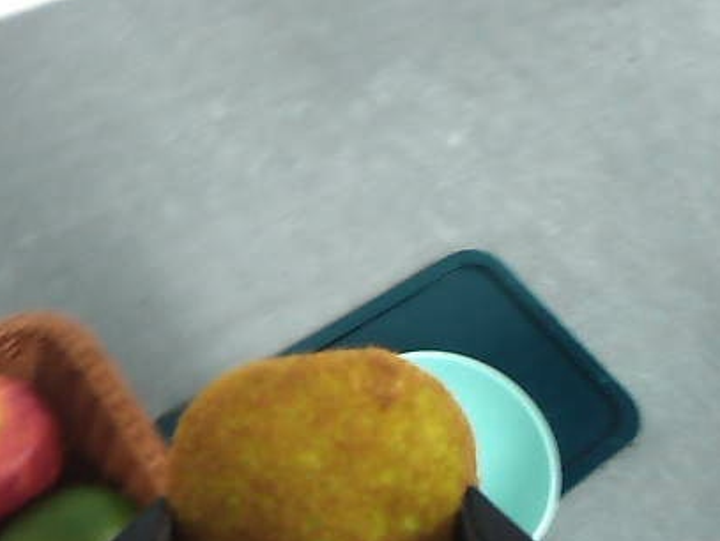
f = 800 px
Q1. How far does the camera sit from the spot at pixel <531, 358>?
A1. Approximately 51.3 cm.

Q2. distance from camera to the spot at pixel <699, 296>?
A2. Approximately 56.2 cm.

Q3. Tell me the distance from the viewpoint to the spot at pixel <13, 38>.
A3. Approximately 61.7 cm.

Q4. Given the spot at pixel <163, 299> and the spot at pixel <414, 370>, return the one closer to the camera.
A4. The spot at pixel <414, 370>.

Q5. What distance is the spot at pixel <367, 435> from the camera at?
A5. Approximately 10.5 cm.

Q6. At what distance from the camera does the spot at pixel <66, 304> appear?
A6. Approximately 49.1 cm.

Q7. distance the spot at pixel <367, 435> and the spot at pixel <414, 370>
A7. Approximately 1.6 cm.

